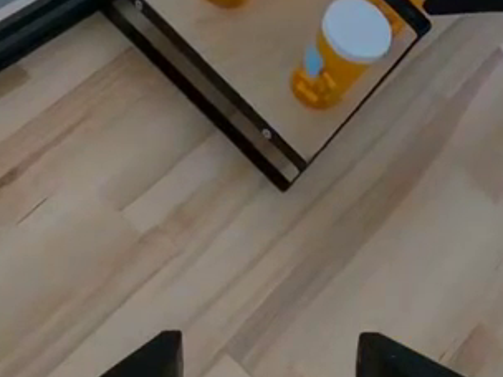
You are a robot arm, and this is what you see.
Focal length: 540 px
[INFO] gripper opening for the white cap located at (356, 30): 0.045 metres.
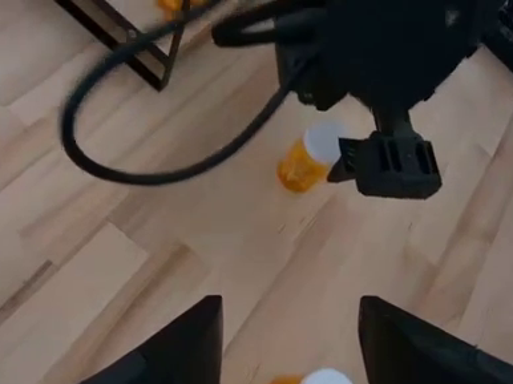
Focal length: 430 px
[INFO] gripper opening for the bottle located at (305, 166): 0.037 metres.
